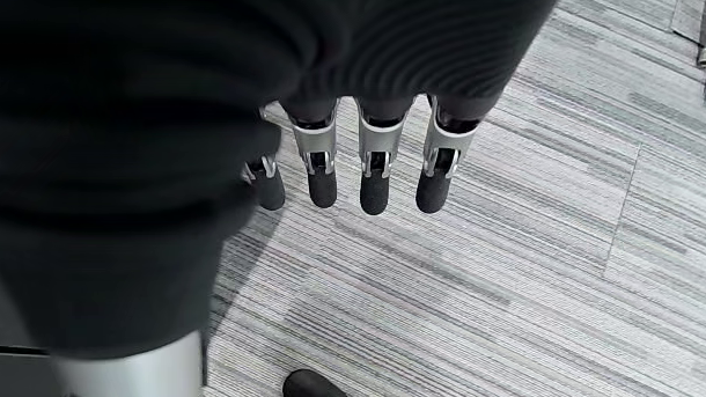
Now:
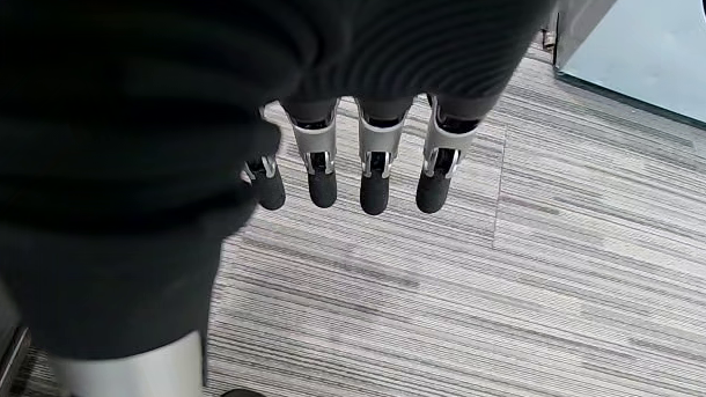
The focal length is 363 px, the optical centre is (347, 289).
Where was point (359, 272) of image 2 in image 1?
[446, 277]
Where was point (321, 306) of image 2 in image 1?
[400, 304]
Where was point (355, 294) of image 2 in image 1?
[438, 299]
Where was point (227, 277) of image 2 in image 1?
[314, 257]
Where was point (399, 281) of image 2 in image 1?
[489, 295]
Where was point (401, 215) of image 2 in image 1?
[503, 225]
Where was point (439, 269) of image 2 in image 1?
[535, 289]
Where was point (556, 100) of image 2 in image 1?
[703, 124]
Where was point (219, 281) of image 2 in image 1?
[304, 261]
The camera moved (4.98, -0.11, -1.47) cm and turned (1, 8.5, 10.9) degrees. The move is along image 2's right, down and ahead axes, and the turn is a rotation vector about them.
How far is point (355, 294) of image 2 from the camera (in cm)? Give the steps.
Match in image 1: (438, 299)
Lens distortion: small
Without the rotation = (438, 299) rotated by (-1, -8.5, -10.9) degrees = (384, 293)
Parallax in x = 384 − 355 = 29 px
Pixels from centre = 384 − 347 = 37 px
Depth = (focal length × move right − pixels from centre × move ahead) / parallax = (363 × 4.98 − 37 × (-1.47)) / 29 = (1807.74 − (-54.39)) / 29 = 1862.13 / 29 = 64.2 cm
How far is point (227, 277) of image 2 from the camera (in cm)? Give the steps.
Match in image 1: (314, 257)
Lens distortion: small
Without the rotation = (314, 257) rotated by (-1, -8.5, -10.9) degrees = (254, 275)
Parallax in x = 254 − 227 = 27 px
Pixels from centre = 254 − 347 = -93 px
Depth = (focal length × move right − pixels from centre × move ahead) / parallax = (363 × 4.98 − (-93) × (-1.47)) / 27 = (1807.74 − 136.71) / 27 = 1671.03 / 27 = 61.9 cm
